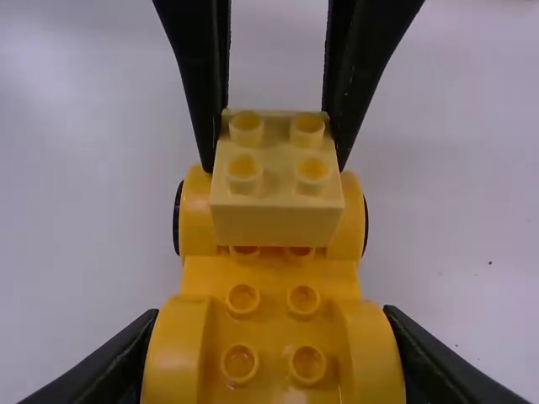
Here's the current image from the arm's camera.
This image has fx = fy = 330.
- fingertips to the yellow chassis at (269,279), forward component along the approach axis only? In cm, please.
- 0.6 centimetres forward.
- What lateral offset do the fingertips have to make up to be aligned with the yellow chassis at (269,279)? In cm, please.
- Looks like 0.1 centimetres left.
